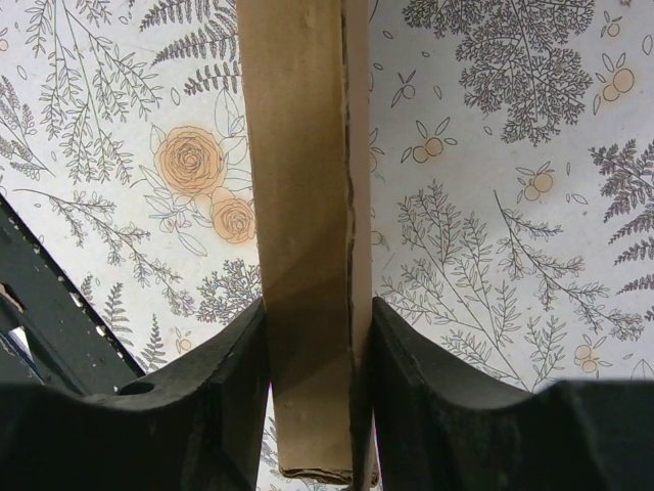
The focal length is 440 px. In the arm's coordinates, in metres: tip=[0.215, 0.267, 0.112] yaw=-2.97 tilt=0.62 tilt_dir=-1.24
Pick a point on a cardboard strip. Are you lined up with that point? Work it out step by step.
Cardboard strip: pixel (300, 36)
Where the gripper would land, going straight down: (319, 304)
Offset right in the image ≈ -0.001 m
Offset up in the image ≈ 0.078 m
Image right, in the arm's axes = (cos(yaw), sin(yaw)) = (cos(-2.97), sin(-2.97)) = (-0.985, -0.171)
Image up, in the arm's axes = (-sin(yaw), cos(yaw)) = (0.171, -0.985)
Move = offset right · image right + offset up · image up = -0.001 · (-0.985, -0.171) + 0.078 · (0.171, -0.985) = (0.014, -0.077) m
Goal = tip + move = (0.215, 0.267) + (0.014, -0.077) = (0.229, 0.190) m
Distance to move = √(0.014² + (-0.077)²) = 0.078 m
Lined up (within 0.02 m)? 0.078 ≥ 0.02, so no
